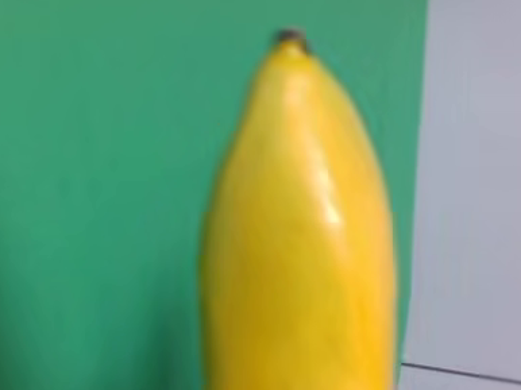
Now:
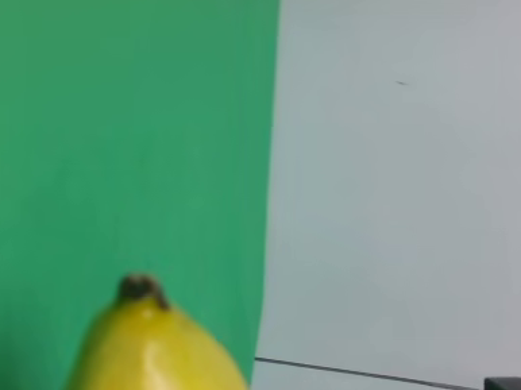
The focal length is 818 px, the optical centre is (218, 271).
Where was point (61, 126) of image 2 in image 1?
[209, 136]
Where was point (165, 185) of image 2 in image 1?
hidden
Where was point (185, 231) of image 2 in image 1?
hidden
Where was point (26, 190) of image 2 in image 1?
[176, 195]
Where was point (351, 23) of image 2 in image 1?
[504, 30]
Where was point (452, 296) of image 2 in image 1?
out of view
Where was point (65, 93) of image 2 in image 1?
[213, 106]
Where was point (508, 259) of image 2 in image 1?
out of view
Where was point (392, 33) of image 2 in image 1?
out of view
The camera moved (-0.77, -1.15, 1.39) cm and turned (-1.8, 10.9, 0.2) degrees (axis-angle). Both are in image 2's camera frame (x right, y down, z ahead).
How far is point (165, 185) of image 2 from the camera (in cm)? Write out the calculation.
Same point in image 1: hidden, so can't triangulate
Estimated depth ≈ 45.0 cm
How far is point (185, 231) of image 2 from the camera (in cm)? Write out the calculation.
Same point in image 1: hidden, so can't triangulate
Estimated depth ≈ 48.2 cm
